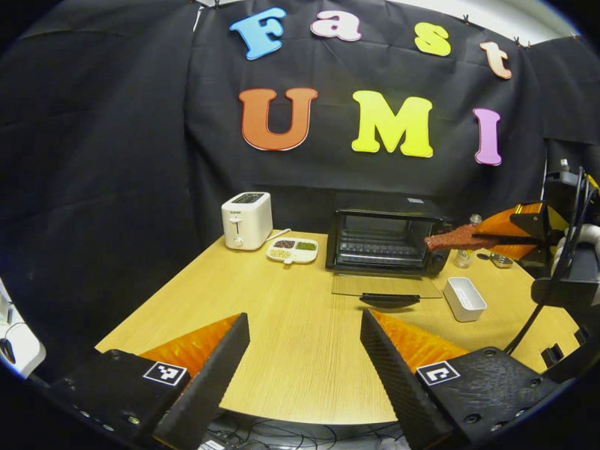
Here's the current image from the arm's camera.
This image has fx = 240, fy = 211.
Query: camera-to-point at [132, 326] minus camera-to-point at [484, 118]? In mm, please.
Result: -336
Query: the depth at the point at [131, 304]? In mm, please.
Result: 741
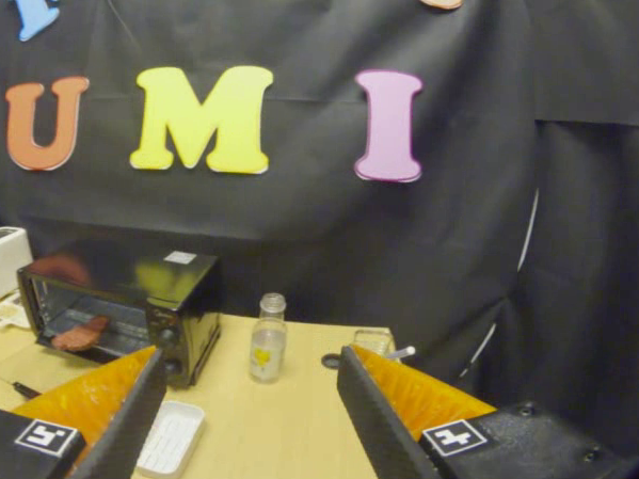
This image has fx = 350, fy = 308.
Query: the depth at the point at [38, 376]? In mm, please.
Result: 418
